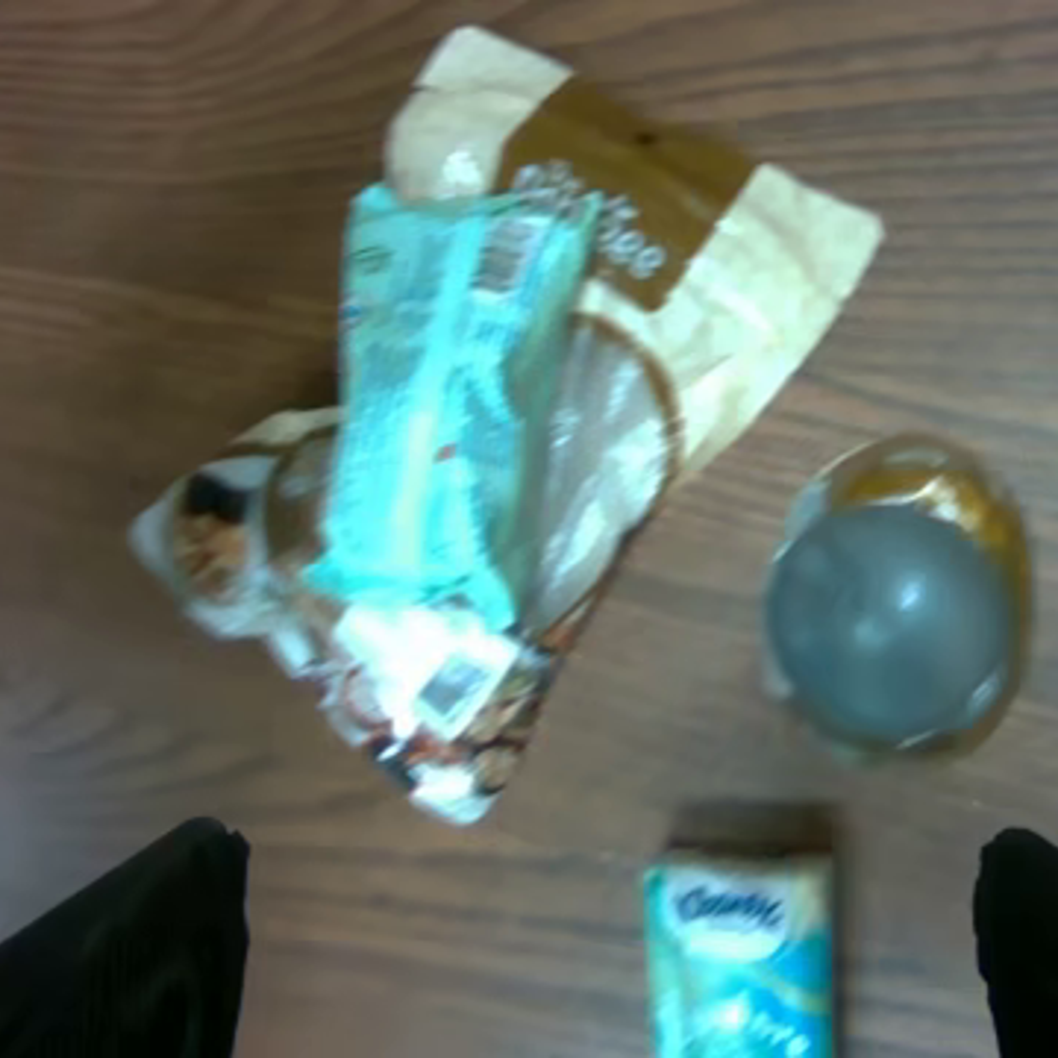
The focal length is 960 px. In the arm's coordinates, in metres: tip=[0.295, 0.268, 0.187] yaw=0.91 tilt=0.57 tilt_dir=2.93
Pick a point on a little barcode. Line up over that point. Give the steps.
Little barcode: pixel (515, 233)
Where the gripper would land: (816, 694)
Offset right in the picture ≈ -0.077 m
Offset up in the picture ≈ 0.130 m
Picture right, in the arm's axes = (cos(yaw), sin(yaw)) = (cos(0.91), sin(0.91)) = (0.614, 0.790)
Picture up, in the arm's axes = (-sin(yaw), cos(yaw)) = (-0.790, 0.614)
Move = offset right * picture right + offset up * picture up = -0.077 * (0.614, 0.790) + 0.130 * (-0.790, 0.614) = (-0.150, 0.019) m
Goal = tip + move = (0.295, 0.268) + (-0.150, 0.019) = (0.145, 0.287) m
Distance to move = sqrt((-0.150)^2 + 0.019^2) = 0.151 m
Already lined up (within 0.02 m)? 0.151 >= 0.02, so no
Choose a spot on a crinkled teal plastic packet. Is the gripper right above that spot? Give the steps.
Crinkled teal plastic packet: pixel (462, 268)
Where the gripper would land: (816, 694)
Offset right in the picture ≈ -0.091 m
Offset up in the picture ≈ 0.119 m
Picture right, in the arm's axes = (cos(yaw), sin(yaw)) = (cos(0.91), sin(0.91)) = (0.614, 0.790)
Picture up, in the arm's axes = (-sin(yaw), cos(yaw)) = (-0.790, 0.614)
Move = offset right * picture right + offset up * picture up = -0.091 * (0.614, 0.790) + 0.119 * (-0.790, 0.614) = (-0.150, 0.001) m
Goal = tip + move = (0.295, 0.268) + (-0.150, 0.001) = (0.145, 0.269) m
Distance to move = sqrt((-0.150)^2 + 0.001^2) = 0.150 m
Lined up (within 0.02 m)? 0.150 >= 0.02, so no
